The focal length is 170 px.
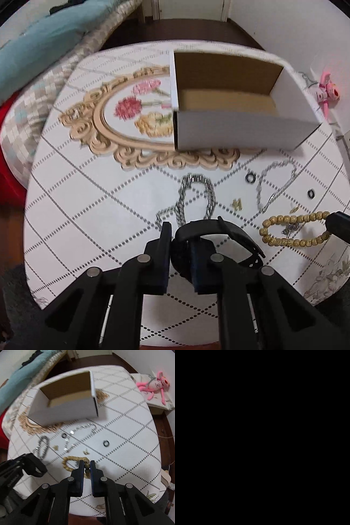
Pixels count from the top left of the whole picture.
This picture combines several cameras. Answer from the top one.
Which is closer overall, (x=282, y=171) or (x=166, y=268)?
(x=166, y=268)

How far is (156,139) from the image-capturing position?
0.200m

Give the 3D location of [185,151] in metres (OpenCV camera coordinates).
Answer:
(0.012, -0.027, 0.193)

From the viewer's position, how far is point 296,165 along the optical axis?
18.6cm

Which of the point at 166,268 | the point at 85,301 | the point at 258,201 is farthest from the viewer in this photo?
the point at 258,201

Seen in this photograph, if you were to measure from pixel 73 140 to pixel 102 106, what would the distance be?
69mm

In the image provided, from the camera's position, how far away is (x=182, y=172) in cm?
18.4

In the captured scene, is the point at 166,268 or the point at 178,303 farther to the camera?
the point at 178,303

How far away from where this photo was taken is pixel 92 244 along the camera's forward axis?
0.157 meters

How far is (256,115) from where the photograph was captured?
13.5 centimetres

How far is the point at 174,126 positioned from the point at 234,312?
15.1 centimetres

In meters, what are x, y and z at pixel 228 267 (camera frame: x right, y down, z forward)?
(0.026, 0.045, 0.068)

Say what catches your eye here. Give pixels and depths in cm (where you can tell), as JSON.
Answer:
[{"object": "round table", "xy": [83, 204], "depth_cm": 17.3}, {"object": "black watch", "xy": [220, 231], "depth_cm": 10.2}, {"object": "thin silver chain", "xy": [274, 183]}, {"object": "open white cardboard box", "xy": [233, 108]}, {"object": "heavy silver chain", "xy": [193, 199]}]

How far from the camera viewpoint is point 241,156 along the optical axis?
7.50 inches

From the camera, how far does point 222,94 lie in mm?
225

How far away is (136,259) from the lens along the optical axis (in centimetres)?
7.7

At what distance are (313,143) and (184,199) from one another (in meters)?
0.234

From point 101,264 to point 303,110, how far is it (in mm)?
310
